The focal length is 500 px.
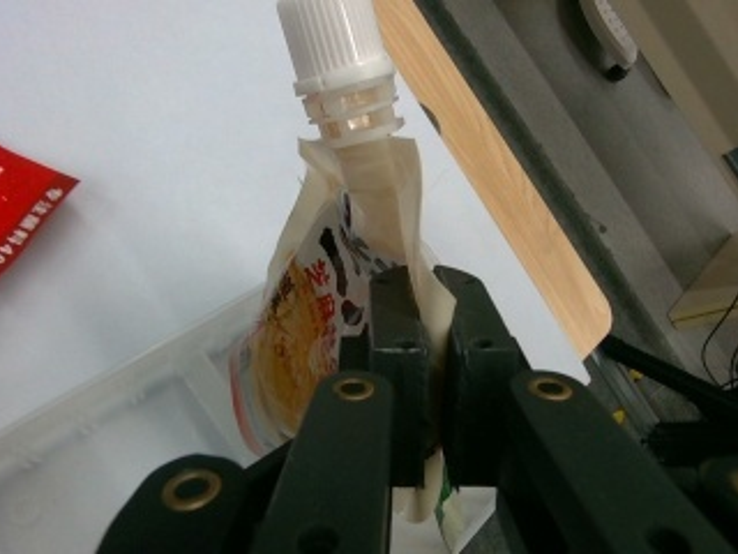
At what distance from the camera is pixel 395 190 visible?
9.5 centimetres

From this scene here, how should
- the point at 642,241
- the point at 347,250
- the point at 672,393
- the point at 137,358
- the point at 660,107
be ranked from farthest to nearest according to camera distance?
the point at 660,107, the point at 642,241, the point at 672,393, the point at 137,358, the point at 347,250

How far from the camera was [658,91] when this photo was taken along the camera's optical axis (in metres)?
1.791

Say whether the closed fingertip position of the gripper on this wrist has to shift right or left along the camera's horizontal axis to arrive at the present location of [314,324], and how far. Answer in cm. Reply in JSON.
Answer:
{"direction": "left", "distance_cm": 2.8}

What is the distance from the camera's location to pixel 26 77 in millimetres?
283

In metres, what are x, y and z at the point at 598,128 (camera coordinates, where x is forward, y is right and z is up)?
(1.560, 0.723, 0.469)

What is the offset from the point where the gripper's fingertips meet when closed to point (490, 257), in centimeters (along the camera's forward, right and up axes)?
(27.9, 8.4, 2.2)

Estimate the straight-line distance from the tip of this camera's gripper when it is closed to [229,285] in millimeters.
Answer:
206

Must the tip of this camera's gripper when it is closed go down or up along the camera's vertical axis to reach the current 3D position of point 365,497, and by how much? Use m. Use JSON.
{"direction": "down", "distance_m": 0.017}

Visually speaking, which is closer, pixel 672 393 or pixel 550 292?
pixel 550 292

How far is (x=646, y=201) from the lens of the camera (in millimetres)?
1555

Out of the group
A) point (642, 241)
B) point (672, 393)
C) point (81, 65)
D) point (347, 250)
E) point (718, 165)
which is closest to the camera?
point (347, 250)

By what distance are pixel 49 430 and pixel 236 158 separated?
7.24 inches

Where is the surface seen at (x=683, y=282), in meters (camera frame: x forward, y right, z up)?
(1.513, 0.966, -0.018)

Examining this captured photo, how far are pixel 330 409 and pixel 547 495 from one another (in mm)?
29

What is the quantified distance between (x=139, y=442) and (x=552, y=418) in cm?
24.0

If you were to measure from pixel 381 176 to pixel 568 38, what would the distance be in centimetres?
184.9

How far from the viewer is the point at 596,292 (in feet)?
1.513

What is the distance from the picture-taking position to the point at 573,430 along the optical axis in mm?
63

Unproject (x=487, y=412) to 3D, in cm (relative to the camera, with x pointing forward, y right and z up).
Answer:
(8.0, 1.9, -2.2)

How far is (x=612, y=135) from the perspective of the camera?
158.1cm

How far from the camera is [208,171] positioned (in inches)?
12.28

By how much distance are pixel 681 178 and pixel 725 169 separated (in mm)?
560

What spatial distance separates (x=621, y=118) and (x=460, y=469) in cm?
184.2

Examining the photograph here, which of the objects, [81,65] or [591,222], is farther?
[591,222]

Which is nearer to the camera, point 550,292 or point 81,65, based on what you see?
point 81,65

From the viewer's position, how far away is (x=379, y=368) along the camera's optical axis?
0.263 ft
